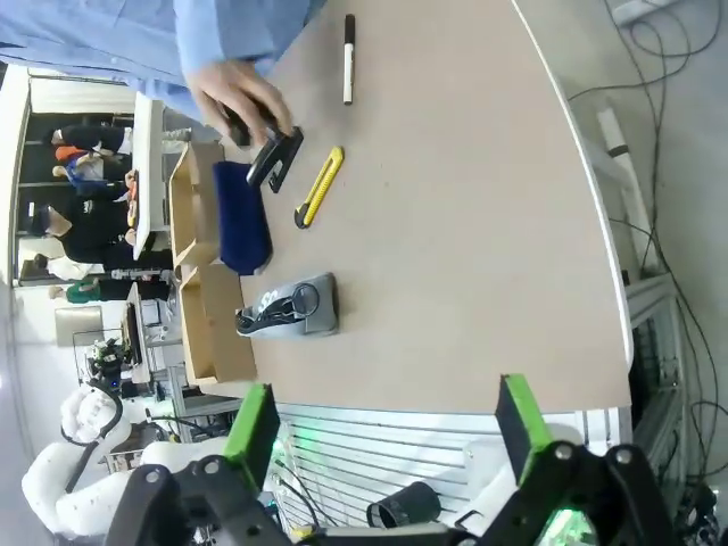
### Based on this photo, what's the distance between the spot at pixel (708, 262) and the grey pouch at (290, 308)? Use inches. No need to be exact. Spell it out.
Forty-two inches.

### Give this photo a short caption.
Person handling items at a table before a robot gripper

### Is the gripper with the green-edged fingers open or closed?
Open

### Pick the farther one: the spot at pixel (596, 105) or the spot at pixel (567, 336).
The spot at pixel (596, 105).

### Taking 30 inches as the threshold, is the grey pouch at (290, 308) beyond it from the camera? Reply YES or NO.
NO.

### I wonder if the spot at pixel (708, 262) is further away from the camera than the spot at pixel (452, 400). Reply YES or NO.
YES.

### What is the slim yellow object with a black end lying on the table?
A utility knife

